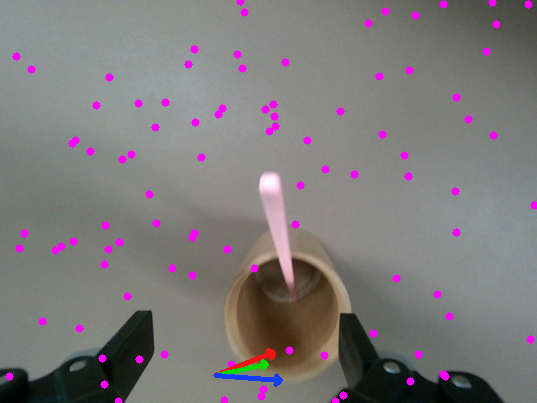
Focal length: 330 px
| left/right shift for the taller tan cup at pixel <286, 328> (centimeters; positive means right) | 2.5 |
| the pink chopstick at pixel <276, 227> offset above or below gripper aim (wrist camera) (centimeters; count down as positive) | -3.8 |
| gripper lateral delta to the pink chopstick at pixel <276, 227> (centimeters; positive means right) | 1.6 |
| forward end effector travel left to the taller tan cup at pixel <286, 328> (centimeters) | 9.7 |
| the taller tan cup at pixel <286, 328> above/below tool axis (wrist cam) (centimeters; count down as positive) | 5.5 |
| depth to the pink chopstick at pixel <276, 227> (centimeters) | 21.0 |
